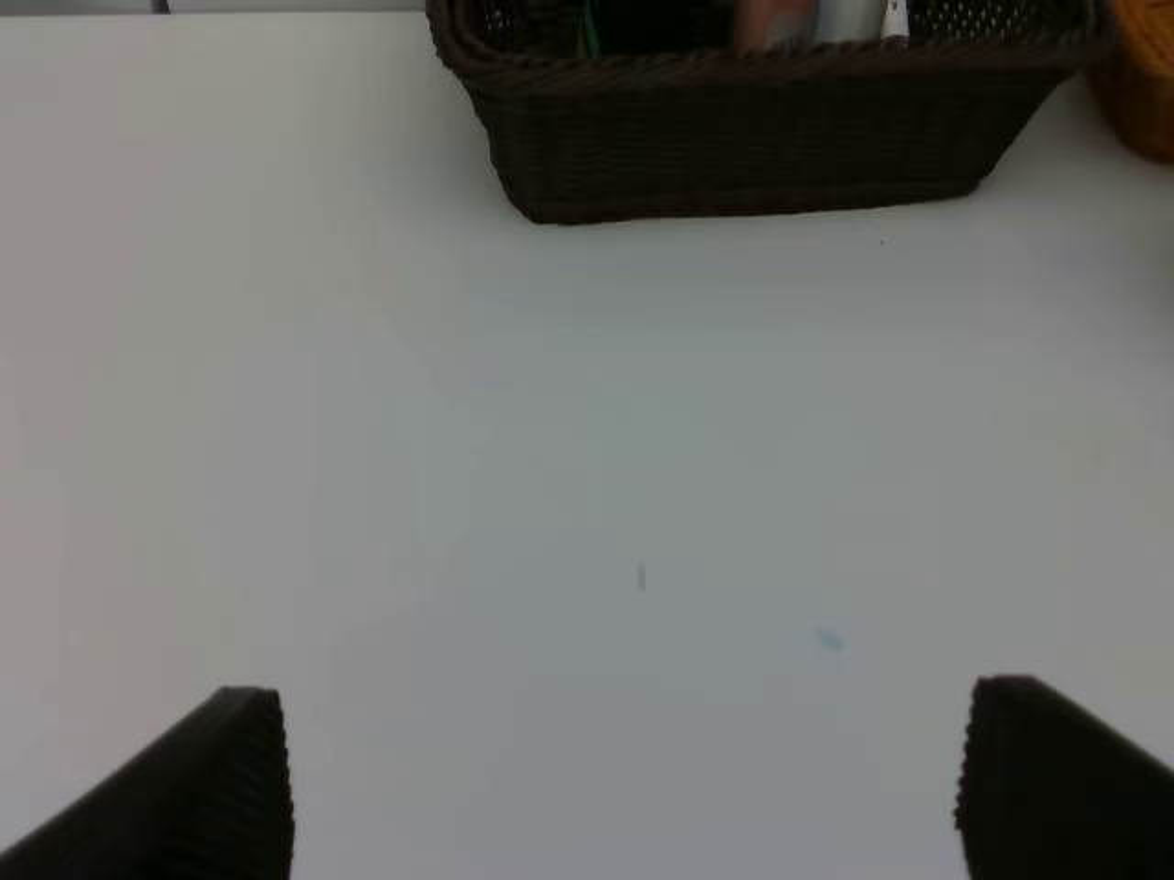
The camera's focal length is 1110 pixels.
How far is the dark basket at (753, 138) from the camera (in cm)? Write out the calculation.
True span ≈ 24.7 cm
Edges: (476, 112), (1033, 112)
Apparent span = 1033 - 476 = 557 px
Depth = focal length * true span / apparent span = 1110 * 24.7 / 557 = 49.2 cm
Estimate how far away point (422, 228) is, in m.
0.524
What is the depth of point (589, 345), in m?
0.488
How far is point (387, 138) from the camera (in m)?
0.558
